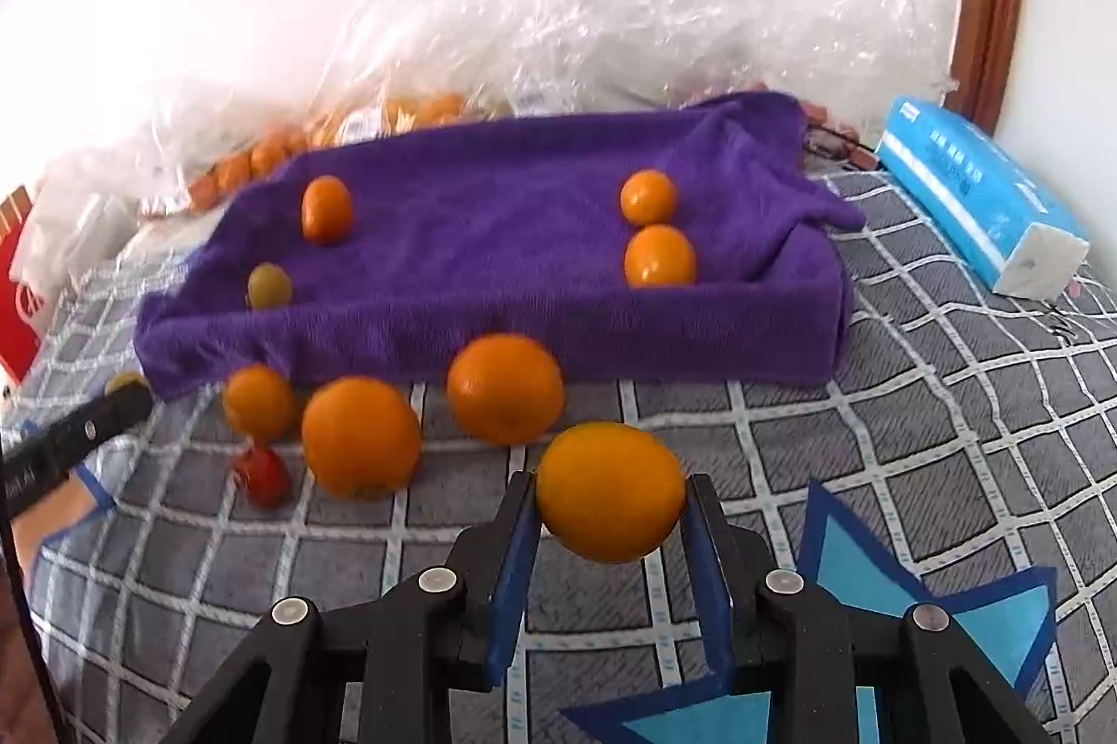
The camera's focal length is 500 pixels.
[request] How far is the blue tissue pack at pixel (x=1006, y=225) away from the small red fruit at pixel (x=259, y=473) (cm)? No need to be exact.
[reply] A string stretched from the blue tissue pack at pixel (x=1006, y=225) to the small red fruit at pixel (x=259, y=473) would measure 37cm.
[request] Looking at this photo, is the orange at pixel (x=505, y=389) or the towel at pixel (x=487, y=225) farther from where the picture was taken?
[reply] Given the orange at pixel (x=505, y=389) and the towel at pixel (x=487, y=225), the farther one from the lens is the towel.
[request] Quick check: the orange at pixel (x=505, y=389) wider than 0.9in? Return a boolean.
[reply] true
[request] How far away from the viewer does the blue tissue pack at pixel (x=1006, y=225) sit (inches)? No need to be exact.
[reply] The blue tissue pack at pixel (x=1006, y=225) lies at roughly 8in from the camera.
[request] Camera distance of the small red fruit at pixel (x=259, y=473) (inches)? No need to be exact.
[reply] The distance between the lens and the small red fruit at pixel (x=259, y=473) is 6in.
